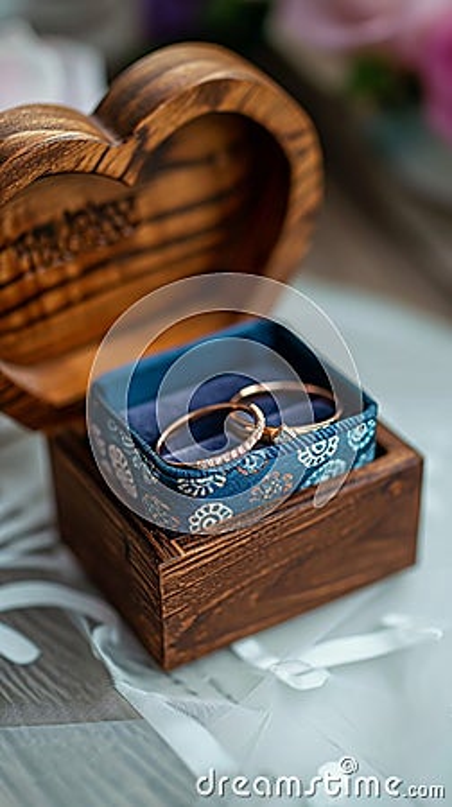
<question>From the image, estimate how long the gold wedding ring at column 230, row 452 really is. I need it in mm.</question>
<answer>20mm.</answer>
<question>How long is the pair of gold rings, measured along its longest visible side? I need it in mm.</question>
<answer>34mm.</answer>
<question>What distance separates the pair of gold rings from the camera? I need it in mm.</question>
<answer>353mm.</answer>
